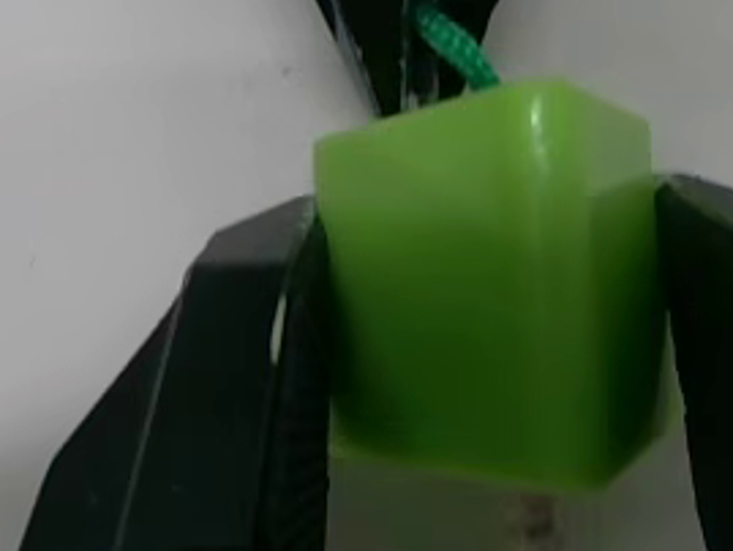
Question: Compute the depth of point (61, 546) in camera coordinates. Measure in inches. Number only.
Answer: 2.5

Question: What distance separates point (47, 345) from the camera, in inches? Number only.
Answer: 4.0

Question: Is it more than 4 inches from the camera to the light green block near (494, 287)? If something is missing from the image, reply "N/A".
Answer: no

